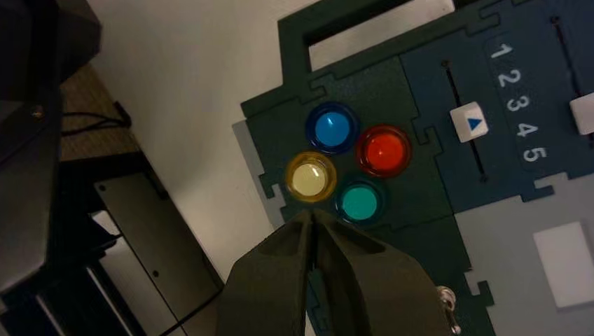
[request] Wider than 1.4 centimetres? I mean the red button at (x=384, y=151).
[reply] Yes.
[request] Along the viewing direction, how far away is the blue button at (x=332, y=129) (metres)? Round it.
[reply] The depth is 0.18 metres.
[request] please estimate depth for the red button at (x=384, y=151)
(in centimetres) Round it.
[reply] Approximately 18 centimetres.
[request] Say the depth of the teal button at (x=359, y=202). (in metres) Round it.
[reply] The depth is 0.18 metres.
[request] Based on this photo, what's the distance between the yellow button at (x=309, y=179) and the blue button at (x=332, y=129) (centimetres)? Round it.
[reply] roughly 3 centimetres
